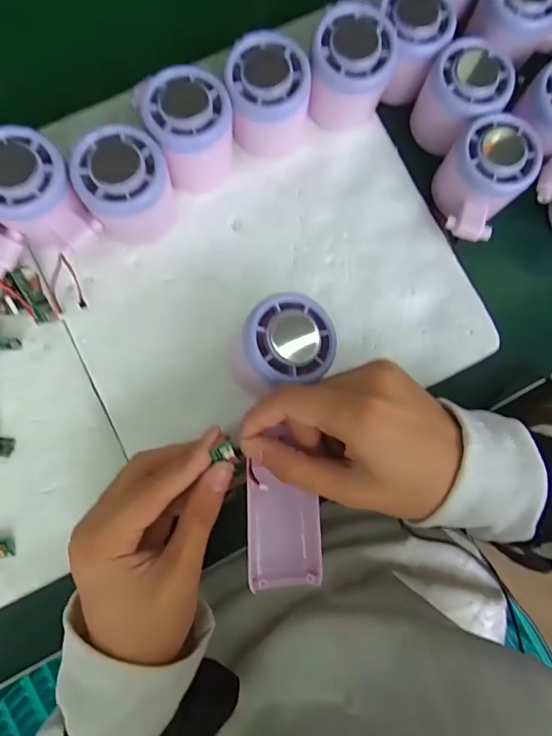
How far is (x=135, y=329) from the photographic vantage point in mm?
319

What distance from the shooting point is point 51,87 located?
0.756 m

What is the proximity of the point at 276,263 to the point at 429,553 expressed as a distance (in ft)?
1.010

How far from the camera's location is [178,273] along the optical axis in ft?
1.058

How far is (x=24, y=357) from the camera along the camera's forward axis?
12.15 inches

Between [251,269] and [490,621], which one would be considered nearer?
[251,269]

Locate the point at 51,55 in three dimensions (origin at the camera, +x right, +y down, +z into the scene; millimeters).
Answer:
(-358, -500, 734)

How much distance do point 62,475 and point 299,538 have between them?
15.9cm

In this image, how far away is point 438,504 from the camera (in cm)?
23.6

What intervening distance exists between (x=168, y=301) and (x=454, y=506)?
8.70 inches

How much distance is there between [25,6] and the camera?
682mm

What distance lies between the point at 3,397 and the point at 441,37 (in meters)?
0.381

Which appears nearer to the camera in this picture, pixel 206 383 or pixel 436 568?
pixel 206 383

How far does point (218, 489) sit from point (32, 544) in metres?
0.136

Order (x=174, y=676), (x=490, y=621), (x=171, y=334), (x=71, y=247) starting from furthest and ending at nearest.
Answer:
(x=490, y=621) > (x=171, y=334) > (x=71, y=247) > (x=174, y=676)

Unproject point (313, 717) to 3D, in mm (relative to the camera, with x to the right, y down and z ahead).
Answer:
(25, 239, 314)

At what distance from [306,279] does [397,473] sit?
0.518 feet

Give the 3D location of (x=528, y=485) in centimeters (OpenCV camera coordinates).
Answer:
(13.4, 6.2, 24.4)

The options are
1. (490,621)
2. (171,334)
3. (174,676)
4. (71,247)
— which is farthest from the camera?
(490,621)

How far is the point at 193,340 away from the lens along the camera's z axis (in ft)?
1.044

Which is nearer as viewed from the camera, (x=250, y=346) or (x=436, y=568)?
(x=250, y=346)

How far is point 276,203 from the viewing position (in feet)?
1.102

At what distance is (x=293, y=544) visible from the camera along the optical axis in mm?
274
